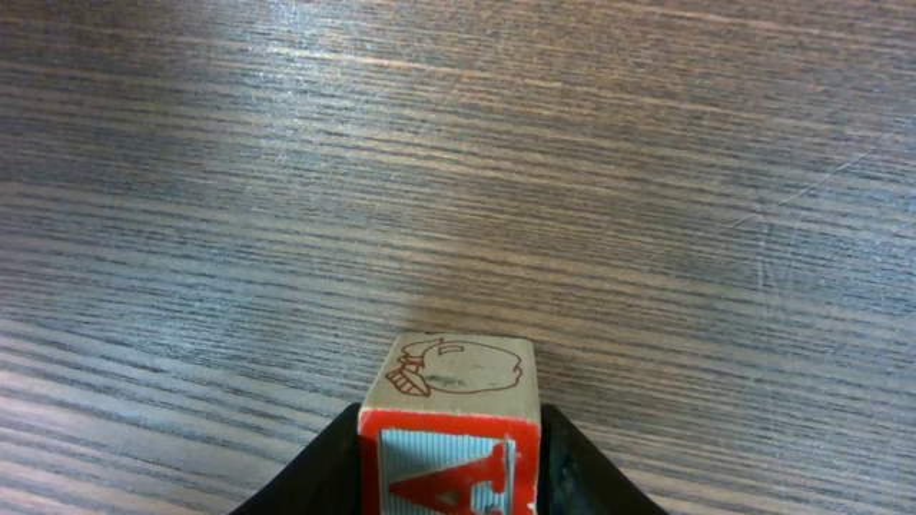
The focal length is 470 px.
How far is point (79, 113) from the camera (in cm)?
10.0
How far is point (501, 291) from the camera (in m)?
0.10
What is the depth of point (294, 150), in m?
0.10
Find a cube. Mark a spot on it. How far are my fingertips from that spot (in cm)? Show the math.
Where the fingertips would meet: at (452, 426), depth ≈ 9.5 cm
Cube: at (450, 414), depth ≈ 7.5 cm
Forward = object depth − fingertip depth = 7.5 − 9.5 = -2.0 cm
Right of the fingertips ≈ 0.0 cm
Down from the fingertips ≈ -0.9 cm
Straight-line distance = √(forward² + right² + down²) = √((-2.0)² + 0.0² + (-0.9)²) = 2.2 cm
